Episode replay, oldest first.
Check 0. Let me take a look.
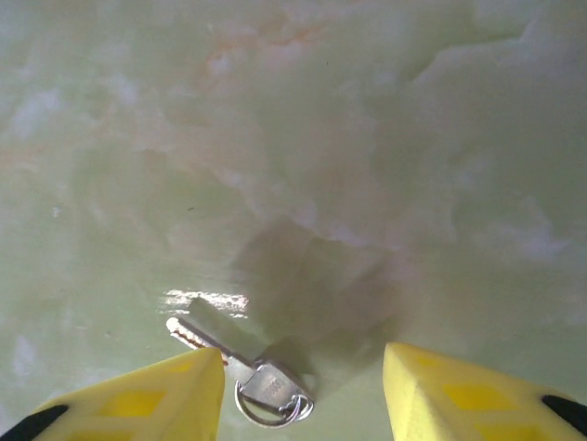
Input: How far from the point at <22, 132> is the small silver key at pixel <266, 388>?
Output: 12.0 centimeters.
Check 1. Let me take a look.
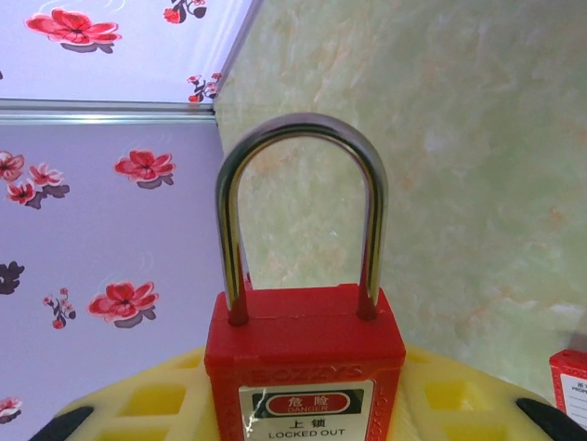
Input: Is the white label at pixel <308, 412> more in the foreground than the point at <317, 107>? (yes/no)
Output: Yes.
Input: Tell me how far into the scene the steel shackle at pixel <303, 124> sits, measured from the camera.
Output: 6.7 centimeters.
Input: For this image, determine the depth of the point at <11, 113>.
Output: 65.2 centimeters.
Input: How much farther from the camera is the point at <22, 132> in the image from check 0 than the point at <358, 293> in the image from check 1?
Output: 3.6 centimeters.
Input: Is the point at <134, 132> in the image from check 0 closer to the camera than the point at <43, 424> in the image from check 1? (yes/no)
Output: Yes.
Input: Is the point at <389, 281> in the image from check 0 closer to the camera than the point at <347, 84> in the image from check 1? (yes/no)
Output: Yes.
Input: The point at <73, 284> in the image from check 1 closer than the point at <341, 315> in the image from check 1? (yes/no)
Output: No.
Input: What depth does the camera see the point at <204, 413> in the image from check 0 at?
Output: 7.5 centimeters.
